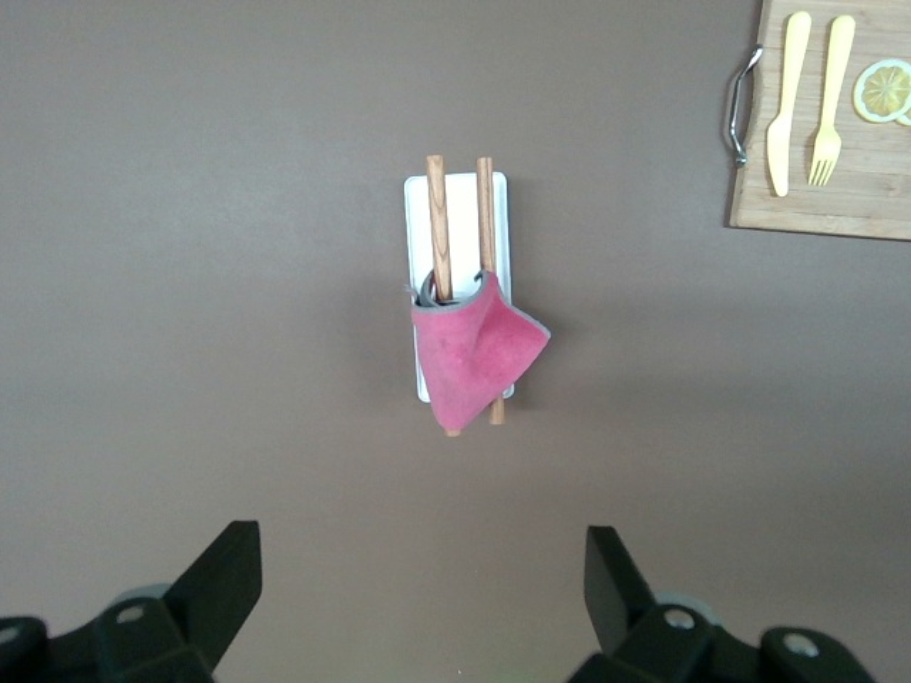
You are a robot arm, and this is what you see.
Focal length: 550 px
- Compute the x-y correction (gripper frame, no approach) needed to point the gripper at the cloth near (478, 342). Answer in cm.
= right 2.6; up 4.0
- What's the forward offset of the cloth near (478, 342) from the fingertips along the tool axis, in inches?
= 12.3
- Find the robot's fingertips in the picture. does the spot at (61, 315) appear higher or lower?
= higher
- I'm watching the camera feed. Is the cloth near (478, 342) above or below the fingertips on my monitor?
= above
